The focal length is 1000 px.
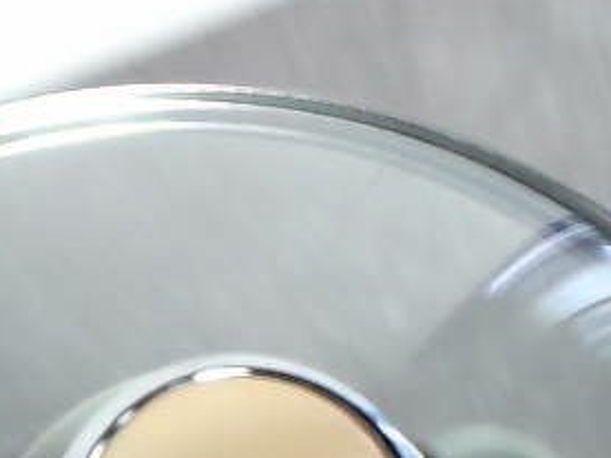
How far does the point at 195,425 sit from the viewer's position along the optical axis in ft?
0.353

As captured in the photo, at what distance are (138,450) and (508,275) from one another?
15.4 centimetres

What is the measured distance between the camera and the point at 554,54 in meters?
0.785

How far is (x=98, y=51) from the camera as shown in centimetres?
69.3

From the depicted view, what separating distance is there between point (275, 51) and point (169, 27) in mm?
81

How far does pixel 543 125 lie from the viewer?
0.725m

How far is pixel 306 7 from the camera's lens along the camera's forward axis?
795 mm

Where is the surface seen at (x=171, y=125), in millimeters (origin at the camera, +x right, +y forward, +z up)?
(-29, 217, 22)

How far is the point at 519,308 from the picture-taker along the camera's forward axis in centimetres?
25.1

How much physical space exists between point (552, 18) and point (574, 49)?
41 mm

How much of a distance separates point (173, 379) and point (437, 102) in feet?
2.086

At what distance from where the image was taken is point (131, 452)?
0.345 feet

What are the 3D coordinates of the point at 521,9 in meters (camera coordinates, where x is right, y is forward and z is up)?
(0.169, 0.822, 0.172)

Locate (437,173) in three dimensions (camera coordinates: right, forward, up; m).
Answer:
(0.030, 0.232, 0.012)

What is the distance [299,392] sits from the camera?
0.112 meters

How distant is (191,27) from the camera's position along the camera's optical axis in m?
0.739
